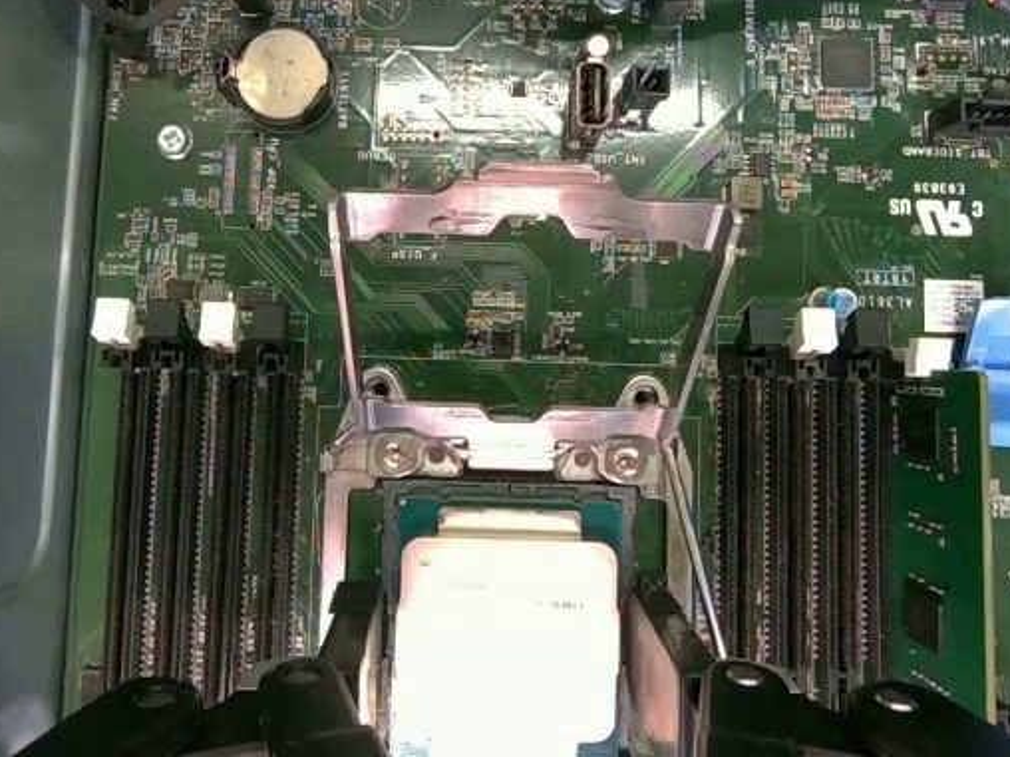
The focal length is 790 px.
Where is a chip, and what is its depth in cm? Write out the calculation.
Pixel: (845, 56)
Edges: (820, 63), (871, 63)
Size in the image = 871 - 820 = 51 px
Actual size ~ 1.1 cm
Distance from the camera = focal length * actual size / size in the image = 790 * 1.1 / 51 = 17.0 cm
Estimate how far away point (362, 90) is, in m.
0.17
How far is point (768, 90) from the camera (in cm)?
17.2
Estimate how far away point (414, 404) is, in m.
0.16
